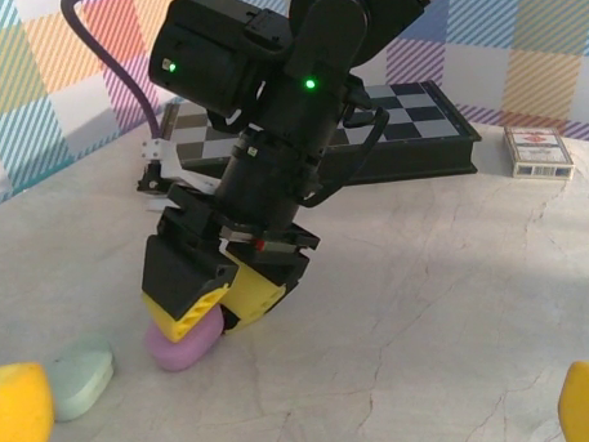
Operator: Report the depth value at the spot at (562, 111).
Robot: It's about 670 mm away.
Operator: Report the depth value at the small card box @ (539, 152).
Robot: It's about 544 mm away.
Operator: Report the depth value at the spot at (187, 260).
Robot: It's about 315 mm away.
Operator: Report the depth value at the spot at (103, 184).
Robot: It's about 587 mm away.
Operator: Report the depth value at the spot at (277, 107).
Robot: It's about 313 mm away.
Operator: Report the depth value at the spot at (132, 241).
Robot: It's about 495 mm away.
